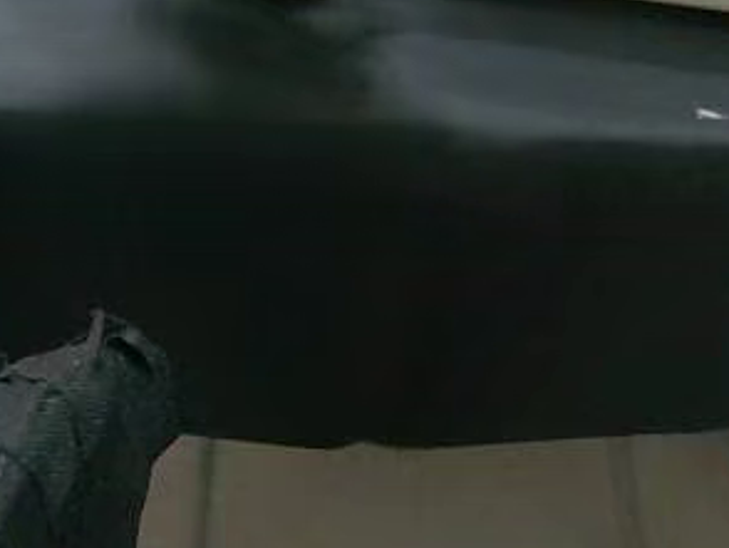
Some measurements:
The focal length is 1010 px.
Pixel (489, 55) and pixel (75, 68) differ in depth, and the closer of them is pixel (75, 68).
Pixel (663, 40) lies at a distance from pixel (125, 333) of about 22.0 cm.
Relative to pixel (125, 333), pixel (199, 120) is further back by 11.1 cm.
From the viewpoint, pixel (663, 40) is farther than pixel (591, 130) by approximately 4.1 cm.
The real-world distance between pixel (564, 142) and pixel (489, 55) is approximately 3.3 cm.
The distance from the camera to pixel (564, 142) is 23.1 cm.
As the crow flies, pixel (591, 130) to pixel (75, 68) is 11.7 cm.
